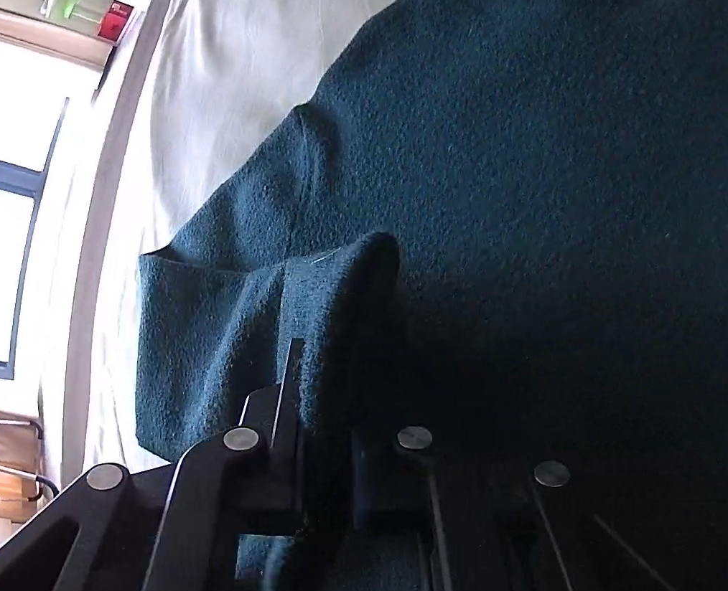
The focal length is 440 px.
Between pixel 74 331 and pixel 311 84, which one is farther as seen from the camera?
pixel 74 331

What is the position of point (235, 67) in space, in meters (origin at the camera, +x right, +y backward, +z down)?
(-0.106, -0.322, -0.189)

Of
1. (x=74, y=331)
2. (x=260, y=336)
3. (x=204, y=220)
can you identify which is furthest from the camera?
(x=74, y=331)

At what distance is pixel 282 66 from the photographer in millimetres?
264

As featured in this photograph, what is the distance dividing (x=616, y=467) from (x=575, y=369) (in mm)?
32

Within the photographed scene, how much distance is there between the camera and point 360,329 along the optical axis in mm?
109

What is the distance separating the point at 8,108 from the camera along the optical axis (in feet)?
5.625

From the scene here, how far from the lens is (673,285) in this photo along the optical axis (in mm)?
99

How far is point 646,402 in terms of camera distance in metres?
0.101

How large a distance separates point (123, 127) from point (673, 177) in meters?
1.465

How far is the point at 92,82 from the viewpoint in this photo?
182.6 centimetres

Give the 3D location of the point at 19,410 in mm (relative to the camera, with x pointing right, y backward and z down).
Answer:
(-1959, -1948, 759)

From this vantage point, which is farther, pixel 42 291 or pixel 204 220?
pixel 42 291

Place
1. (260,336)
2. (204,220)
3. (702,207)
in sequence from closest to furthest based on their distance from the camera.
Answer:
1. (702,207)
2. (260,336)
3. (204,220)

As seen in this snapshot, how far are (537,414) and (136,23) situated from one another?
197.2cm

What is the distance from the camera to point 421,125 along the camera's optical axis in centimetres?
16.3

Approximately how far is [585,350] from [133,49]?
5.390 feet

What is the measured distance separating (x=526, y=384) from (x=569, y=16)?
0.123 meters

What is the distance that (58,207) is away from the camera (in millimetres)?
1811

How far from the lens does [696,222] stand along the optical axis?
0.094 metres

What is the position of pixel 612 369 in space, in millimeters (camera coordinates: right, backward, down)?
(69, -108, 23)

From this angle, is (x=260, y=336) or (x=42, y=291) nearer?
(x=260, y=336)

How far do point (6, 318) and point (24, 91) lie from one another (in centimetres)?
129.9
